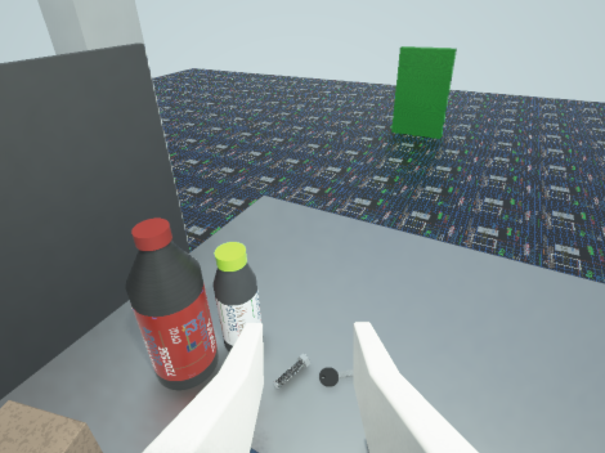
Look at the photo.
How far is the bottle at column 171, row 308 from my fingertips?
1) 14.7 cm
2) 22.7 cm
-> 2)
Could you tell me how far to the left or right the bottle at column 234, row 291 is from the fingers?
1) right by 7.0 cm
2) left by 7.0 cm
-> 2)
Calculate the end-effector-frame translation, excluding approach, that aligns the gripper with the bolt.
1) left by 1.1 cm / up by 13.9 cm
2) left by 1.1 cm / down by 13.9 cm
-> 2)
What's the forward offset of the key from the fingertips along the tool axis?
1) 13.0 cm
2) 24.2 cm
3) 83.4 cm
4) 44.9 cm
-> 2)
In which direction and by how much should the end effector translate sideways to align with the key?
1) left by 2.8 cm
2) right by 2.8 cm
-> 2)
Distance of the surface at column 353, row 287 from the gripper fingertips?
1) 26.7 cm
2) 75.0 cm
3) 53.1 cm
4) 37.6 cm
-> 4)
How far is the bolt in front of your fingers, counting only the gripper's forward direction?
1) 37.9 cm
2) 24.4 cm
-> 2)
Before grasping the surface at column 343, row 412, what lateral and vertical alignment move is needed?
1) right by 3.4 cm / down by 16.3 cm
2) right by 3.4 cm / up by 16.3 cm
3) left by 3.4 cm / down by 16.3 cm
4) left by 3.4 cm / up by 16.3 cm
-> 1)
